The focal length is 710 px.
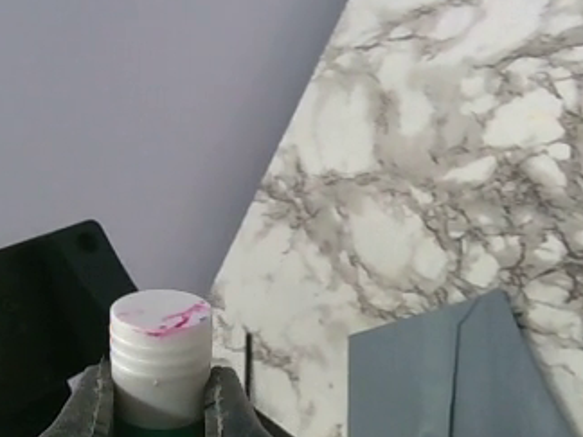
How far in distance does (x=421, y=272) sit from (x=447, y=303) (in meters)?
0.034

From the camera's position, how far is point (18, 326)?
22.0 centimetres

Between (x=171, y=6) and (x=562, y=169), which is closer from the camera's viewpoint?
(x=562, y=169)

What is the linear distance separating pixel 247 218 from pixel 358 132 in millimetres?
151

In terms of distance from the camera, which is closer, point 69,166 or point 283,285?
point 283,285

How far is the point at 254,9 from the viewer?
27.73 inches

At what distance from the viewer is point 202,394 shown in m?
0.134

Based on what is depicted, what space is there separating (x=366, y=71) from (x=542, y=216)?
0.804ft

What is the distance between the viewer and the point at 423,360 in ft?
1.503

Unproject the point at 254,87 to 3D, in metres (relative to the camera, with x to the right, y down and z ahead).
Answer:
(-0.039, -0.130, 0.723)

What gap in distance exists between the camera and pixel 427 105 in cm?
55.1

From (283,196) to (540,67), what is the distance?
0.836ft

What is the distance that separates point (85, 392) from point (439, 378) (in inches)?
13.95

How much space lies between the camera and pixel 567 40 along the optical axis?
0.472m

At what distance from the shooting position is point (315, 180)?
2.055ft

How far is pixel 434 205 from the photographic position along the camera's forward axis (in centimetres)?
50.5

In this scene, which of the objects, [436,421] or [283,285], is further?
[283,285]

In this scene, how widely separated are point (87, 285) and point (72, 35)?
0.458 metres

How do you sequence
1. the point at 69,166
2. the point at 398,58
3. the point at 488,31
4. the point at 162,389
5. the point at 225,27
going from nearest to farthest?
the point at 162,389 → the point at 488,31 → the point at 398,58 → the point at 69,166 → the point at 225,27

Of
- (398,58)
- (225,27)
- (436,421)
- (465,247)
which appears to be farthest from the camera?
(225,27)

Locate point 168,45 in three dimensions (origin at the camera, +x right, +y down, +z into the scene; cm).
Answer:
(-11.7, -16.1, 67.1)

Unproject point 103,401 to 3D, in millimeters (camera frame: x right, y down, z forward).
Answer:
(-32, 32, 117)

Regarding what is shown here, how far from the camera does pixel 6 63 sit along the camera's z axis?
1.976ft
